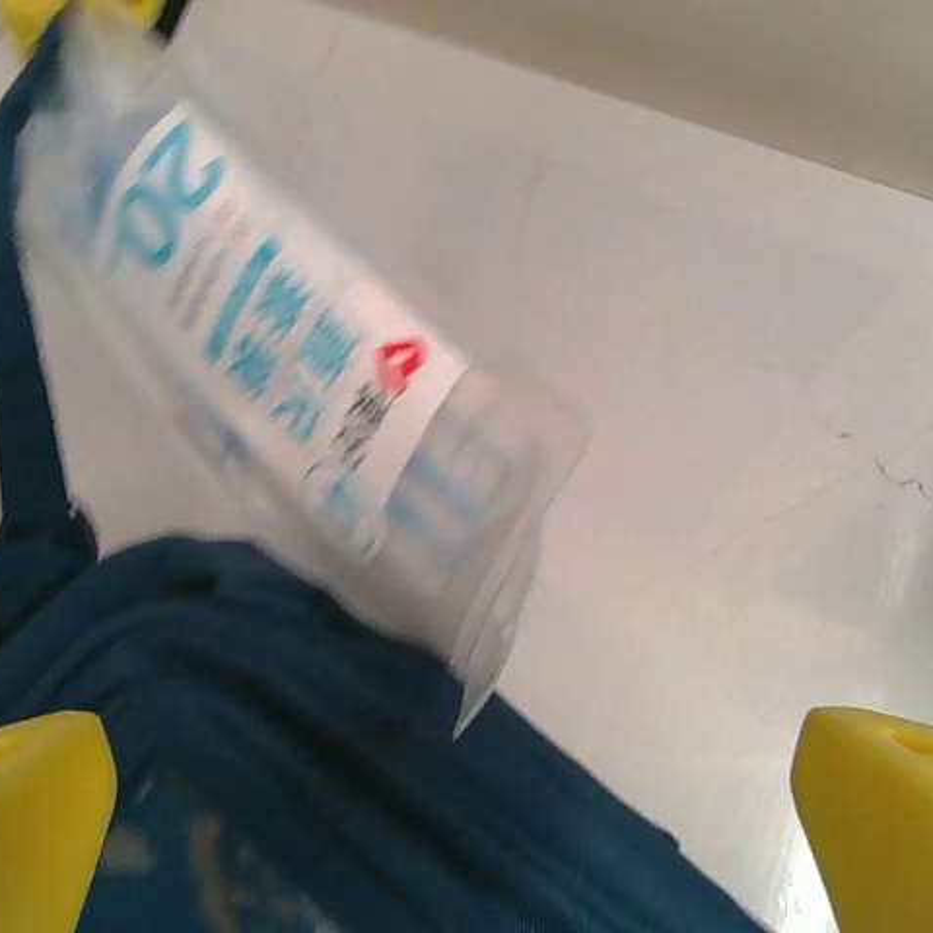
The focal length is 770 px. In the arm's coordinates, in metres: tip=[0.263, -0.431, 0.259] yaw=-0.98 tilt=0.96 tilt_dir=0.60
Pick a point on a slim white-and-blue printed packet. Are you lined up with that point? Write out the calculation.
Slim white-and-blue printed packet: pixel (304, 389)
Where the gripper would land if lowered straight down: (467, 833)
Gap right in the image ≈ -0.029 m
Gap up in the image ≈ 0.071 m
Image right, in the arm's axes = (cos(yaw), sin(yaw)) = (cos(-0.98), sin(-0.98)) = (0.557, -0.830)
Image up, in the arm's axes = (-sin(yaw), cos(yaw)) = (0.830, 0.557)
Move = gap right * image right + gap up * image up = -0.029 * (0.557, -0.830) + 0.071 * (0.830, 0.557) = (0.043, 0.064) m
Goal = tip + move = (0.263, -0.431) + (0.043, 0.064) = (0.306, -0.367) m
Distance to move = sqrt(0.043^2 + 0.064^2) = 0.077 m
Lined up (within 0.02 m)? 0.077 >= 0.02, so no
